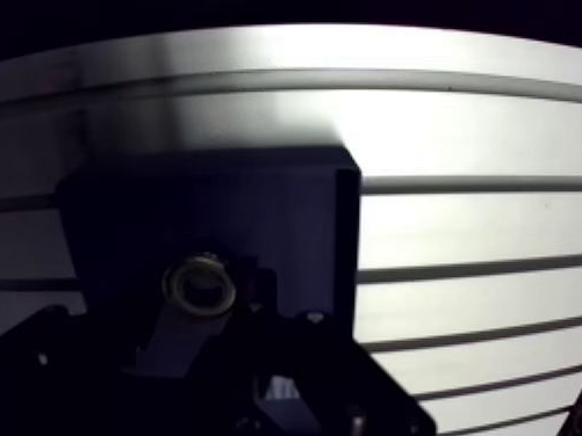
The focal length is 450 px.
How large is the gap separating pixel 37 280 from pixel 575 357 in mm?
364

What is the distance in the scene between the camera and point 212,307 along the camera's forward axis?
177 mm

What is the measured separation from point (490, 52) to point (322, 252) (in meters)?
0.12

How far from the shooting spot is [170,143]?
0.19 m

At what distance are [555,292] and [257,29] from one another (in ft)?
0.75

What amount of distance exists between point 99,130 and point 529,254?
9.17 inches

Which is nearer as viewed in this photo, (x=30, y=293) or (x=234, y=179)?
(x=234, y=179)

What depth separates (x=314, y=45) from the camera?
177 millimetres

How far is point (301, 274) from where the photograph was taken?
0.22m

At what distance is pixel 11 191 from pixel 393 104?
0.630 feet

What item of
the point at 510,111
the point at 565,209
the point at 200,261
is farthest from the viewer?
the point at 565,209

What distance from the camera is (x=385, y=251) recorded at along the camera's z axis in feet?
0.72

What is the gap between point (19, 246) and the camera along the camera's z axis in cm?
20.9

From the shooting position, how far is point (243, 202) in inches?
7.87

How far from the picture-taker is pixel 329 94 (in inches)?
7.33

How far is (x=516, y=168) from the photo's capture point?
0.667 ft

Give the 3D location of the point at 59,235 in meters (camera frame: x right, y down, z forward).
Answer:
(-0.119, 0.009, 0.208)

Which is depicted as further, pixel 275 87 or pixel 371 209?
pixel 371 209

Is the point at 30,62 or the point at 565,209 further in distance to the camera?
the point at 565,209

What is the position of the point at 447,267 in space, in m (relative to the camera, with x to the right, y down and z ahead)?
(0.086, 0.027, 0.232)

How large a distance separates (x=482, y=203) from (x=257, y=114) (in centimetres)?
12.0

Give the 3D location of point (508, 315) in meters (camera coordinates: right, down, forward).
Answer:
(0.133, 0.059, 0.243)

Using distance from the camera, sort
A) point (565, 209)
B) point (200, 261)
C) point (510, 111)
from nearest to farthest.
point (200, 261)
point (510, 111)
point (565, 209)
